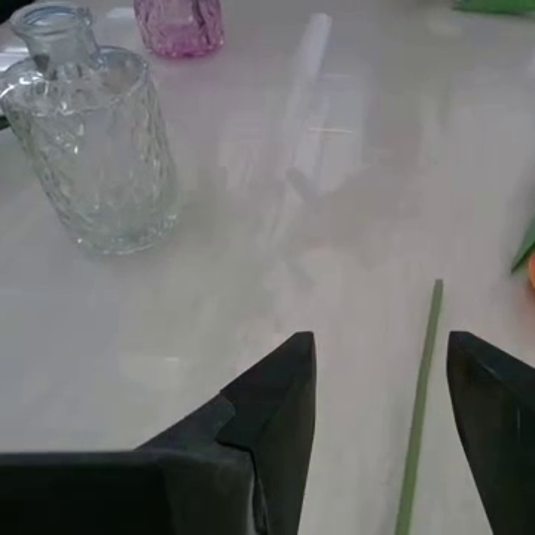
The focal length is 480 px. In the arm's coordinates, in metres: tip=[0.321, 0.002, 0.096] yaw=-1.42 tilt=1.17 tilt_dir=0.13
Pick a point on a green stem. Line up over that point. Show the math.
Green stem: at (413, 470)
Going straight down, the gripper lands at: (353, 512)
Gap right in the image ≈ 0.023 m
Gap up in the image ≈ 0.016 m
Image right, in the arm's axes = (cos(yaw), sin(yaw)) = (cos(-1.42), sin(-1.42)) = (0.150, -0.989)
Image up, in the arm's axes = (-sin(yaw), cos(yaw)) = (0.989, 0.150)
Move = gap right × image right + gap up × image up = 0.023 × (0.150, -0.989) + 0.016 × (0.989, 0.150) = (0.019, -0.020) m
New position = tip + move = (0.321, 0.002) + (0.019, -0.020) = (0.340, -0.018) m
Length of the move = √(0.019² + (-0.020)²) = 0.028 m
Lined up already (within 0.02 m)? 0.028 ≥ 0.02, so no
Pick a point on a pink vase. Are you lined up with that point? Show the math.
Pink vase: at (179, 23)
Going straight down, the gripper lands at: (353, 512)
Gap right in the image ≈ -0.139 m
Gap up in the image ≈ 0.357 m
Image right, in the arm's axes = (cos(yaw), sin(yaw)) = (cos(-1.42), sin(-1.42)) = (0.150, -0.989)
Image up, in the arm's axes = (-sin(yaw), cos(yaw)) = (0.989, 0.150)
Move = gap right × image right + gap up × image up = -0.139 × (0.150, -0.989) + 0.357 × (0.989, 0.150) = (0.332, 0.191) m
New position = tip + move = (0.321, 0.002) + (0.332, 0.191) = (0.653, 0.193) m
Length of the move = √(0.332² + 0.191²) = 0.383 m
Lined up (within 0.02 m)? 0.383 ≥ 0.02, so no
